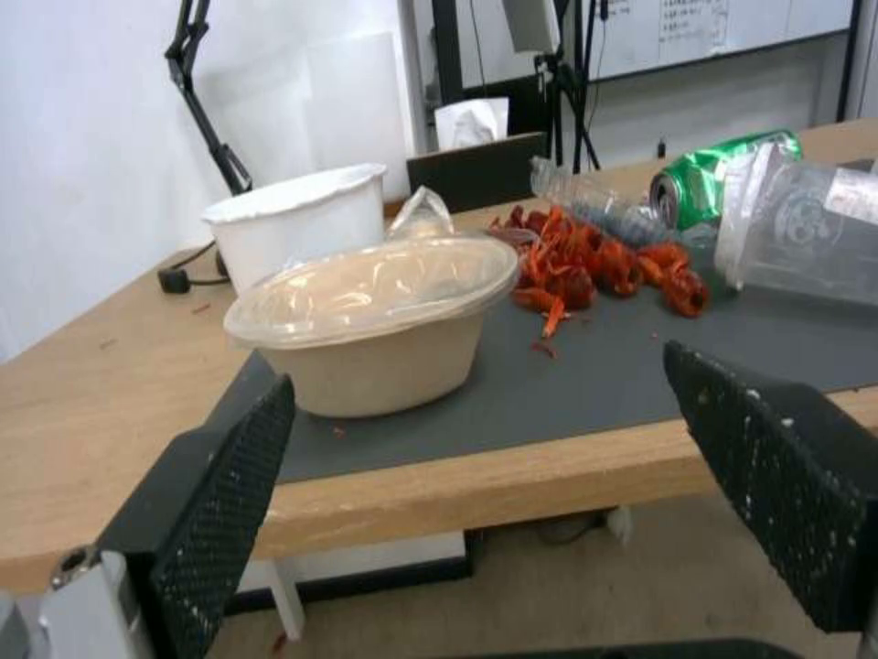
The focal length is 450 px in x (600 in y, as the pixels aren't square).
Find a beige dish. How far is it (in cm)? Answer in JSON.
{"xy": [375, 320], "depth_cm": 25.3}
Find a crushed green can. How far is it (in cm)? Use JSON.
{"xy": [709, 173], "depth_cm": 46.3}
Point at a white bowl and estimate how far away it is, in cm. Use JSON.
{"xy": [298, 223], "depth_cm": 46.8}
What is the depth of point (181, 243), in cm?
87.2
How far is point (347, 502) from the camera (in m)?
0.256
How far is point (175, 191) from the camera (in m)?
0.843
